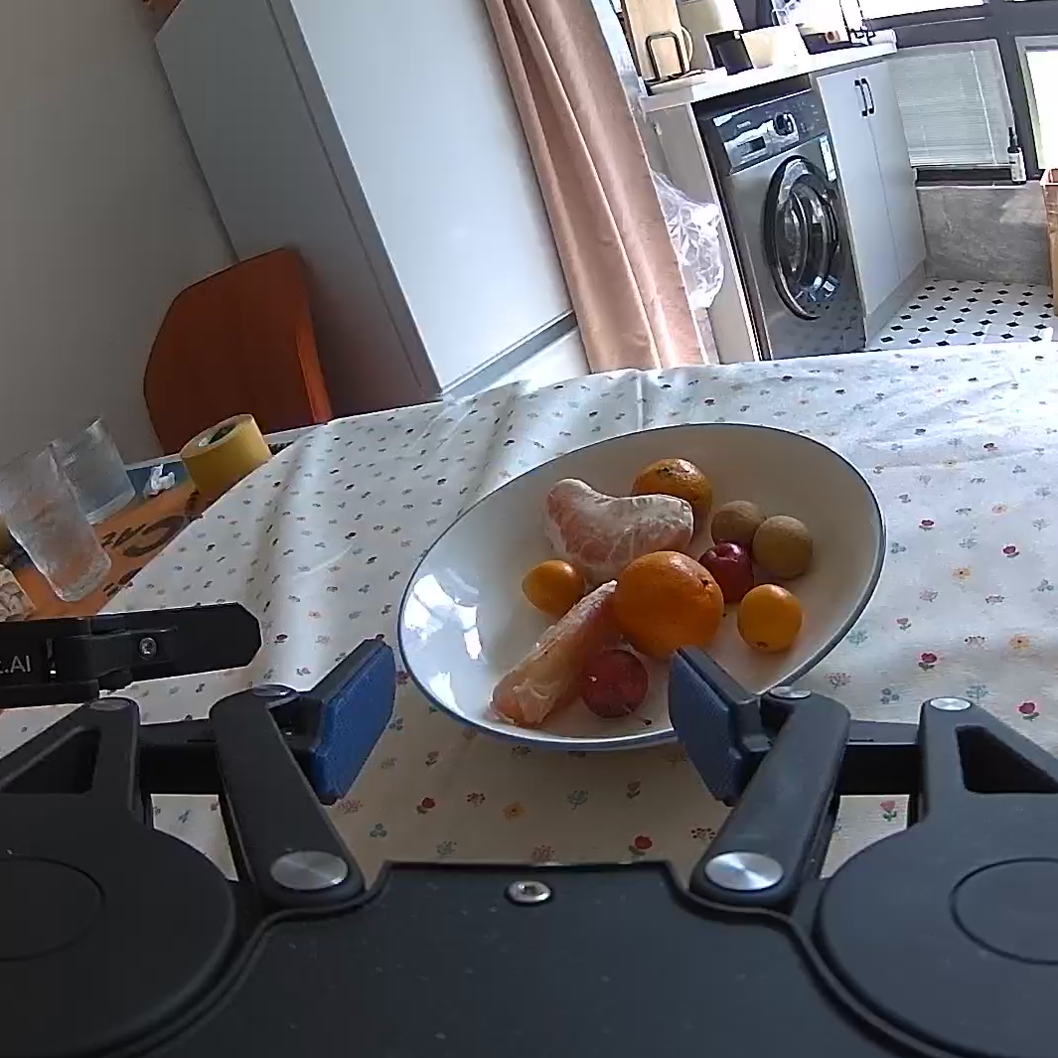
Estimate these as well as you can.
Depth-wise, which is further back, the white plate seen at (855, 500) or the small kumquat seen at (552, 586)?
the small kumquat
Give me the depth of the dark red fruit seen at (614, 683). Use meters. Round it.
0.26 m
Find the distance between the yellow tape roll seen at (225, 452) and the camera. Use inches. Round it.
25 in
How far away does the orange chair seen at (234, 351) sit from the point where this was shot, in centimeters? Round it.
125 cm
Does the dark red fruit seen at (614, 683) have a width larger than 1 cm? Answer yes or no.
yes
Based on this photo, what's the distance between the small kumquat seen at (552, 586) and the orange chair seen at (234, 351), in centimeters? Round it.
110 cm
